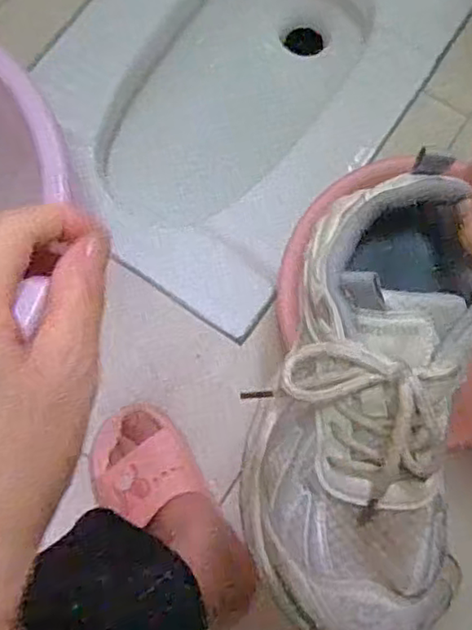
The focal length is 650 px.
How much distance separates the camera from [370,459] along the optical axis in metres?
0.273

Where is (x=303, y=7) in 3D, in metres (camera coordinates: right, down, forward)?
(0.099, -0.456, 0.922)

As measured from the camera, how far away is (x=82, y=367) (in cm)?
22.9

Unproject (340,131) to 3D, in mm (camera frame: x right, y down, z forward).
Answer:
(136, -240, 823)

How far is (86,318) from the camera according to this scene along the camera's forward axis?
0.235m

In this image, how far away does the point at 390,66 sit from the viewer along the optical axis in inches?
31.85

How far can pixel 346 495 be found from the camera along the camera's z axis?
276 mm

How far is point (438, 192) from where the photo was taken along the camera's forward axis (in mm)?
290

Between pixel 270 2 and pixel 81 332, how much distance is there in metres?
0.825

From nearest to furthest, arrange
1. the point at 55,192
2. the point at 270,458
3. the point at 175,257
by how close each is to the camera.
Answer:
the point at 270,458
the point at 55,192
the point at 175,257

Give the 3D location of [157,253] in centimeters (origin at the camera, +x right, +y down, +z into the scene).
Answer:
(-8.9, -7.4, 77.7)

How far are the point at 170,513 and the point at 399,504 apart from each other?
0.424 metres

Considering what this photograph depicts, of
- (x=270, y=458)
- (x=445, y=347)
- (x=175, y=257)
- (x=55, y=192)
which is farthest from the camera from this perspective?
(x=175, y=257)

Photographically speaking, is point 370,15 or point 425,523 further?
point 370,15

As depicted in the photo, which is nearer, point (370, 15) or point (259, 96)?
point (370, 15)

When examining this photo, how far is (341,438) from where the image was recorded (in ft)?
0.913

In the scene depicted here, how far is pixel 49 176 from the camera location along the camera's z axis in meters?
0.614

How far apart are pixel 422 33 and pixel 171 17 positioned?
342 millimetres

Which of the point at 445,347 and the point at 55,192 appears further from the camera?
the point at 55,192

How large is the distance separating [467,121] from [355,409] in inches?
24.56

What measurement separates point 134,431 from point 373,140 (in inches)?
18.20

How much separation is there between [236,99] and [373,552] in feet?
2.614

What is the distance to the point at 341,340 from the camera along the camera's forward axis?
26.5 centimetres
